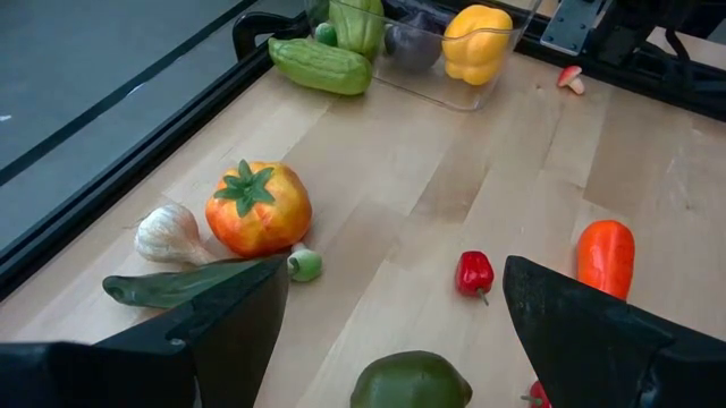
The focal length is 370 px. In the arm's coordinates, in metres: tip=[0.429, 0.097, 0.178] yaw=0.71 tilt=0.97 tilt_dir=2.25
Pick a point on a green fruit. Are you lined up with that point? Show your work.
Green fruit: pixel (410, 380)
Spot straight below the gripper: (375, 375)
Offset right in the picture ≈ 0.021 m
Offset up in the picture ≈ -0.003 m
Picture right, in the arm's axes = (cos(yaw), sin(yaw)) = (cos(0.71), sin(0.71)) = (0.758, 0.652)
Picture up, in the arm's axes = (-sin(yaw), cos(yaw)) = (-0.652, 0.758)
Move = offset right × picture right + offset up × picture up = 0.021 × (0.758, 0.652) + (-0.003) × (-0.652, 0.758) = (0.018, 0.011) m
New position = tip + move = (0.429, 0.097) + (0.018, 0.011) = (0.447, 0.108) m
Length of the move = √(0.018² + 0.011²) = 0.021 m
Lined up (within 0.02 m)? 0.021 ≥ 0.02, so no
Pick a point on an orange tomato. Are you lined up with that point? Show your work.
Orange tomato: pixel (258, 211)
Spot straight below the gripper: (375, 375)
Offset right in the picture ≈ -0.086 m
Offset up in the picture ≈ 0.107 m
Picture right, in the arm's axes = (cos(yaw), sin(yaw)) = (cos(0.71), sin(0.71)) = (0.758, 0.652)
Picture up, in the arm's axes = (-sin(yaw), cos(yaw)) = (-0.652, 0.758)
Move = offset right × picture right + offset up × picture up = -0.086 × (0.758, 0.652) + 0.107 × (-0.652, 0.758) = (-0.135, 0.025) m
New position = tip + move = (0.429, 0.097) + (-0.135, 0.025) = (0.294, 0.122) m
Length of the move = √((-0.135)² + 0.025²) = 0.137 m
Lined up (within 0.02 m)? 0.137 ≥ 0.02, so no
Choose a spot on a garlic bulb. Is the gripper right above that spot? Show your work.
Garlic bulb: pixel (167, 243)
Spot straight below the gripper: (375, 375)
Offset right in the picture ≈ -0.159 m
Offset up in the picture ≈ 0.093 m
Picture right, in the arm's axes = (cos(yaw), sin(yaw)) = (cos(0.71), sin(0.71)) = (0.758, 0.652)
Picture up, in the arm's axes = (-sin(yaw), cos(yaw)) = (-0.652, 0.758)
Move = offset right × picture right + offset up × picture up = -0.159 × (0.758, 0.652) + 0.093 × (-0.652, 0.758) = (-0.181, -0.033) m
New position = tip + move = (0.429, 0.097) + (-0.181, -0.033) = (0.248, 0.064) m
Length of the move = √((-0.181)² + (-0.033)²) = 0.184 m
Lined up (within 0.02 m)? 0.184 ≥ 0.02, so no
